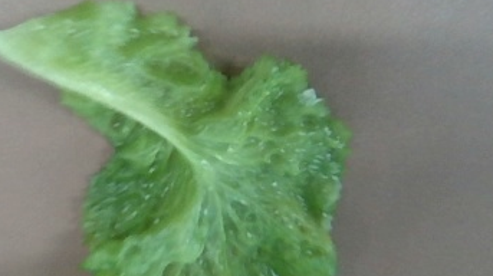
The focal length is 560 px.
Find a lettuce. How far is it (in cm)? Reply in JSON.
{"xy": [209, 204], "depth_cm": 22.1}
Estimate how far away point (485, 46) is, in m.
0.230
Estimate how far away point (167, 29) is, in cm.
21.2
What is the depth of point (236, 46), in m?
0.221
